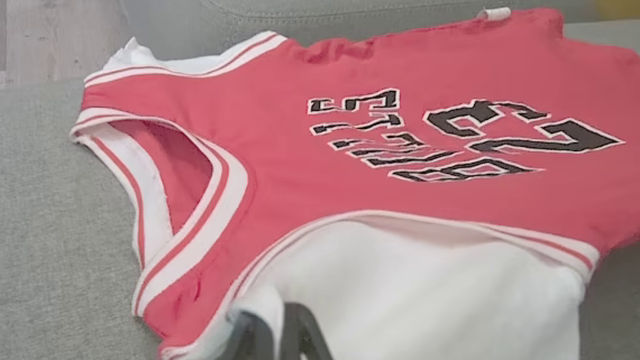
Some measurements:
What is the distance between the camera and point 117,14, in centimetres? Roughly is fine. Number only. 140
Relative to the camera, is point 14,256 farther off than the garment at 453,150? No
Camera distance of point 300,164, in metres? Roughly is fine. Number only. 0.30
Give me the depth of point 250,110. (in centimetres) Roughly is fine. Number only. 36
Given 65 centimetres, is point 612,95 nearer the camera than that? Yes
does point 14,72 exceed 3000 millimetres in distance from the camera No
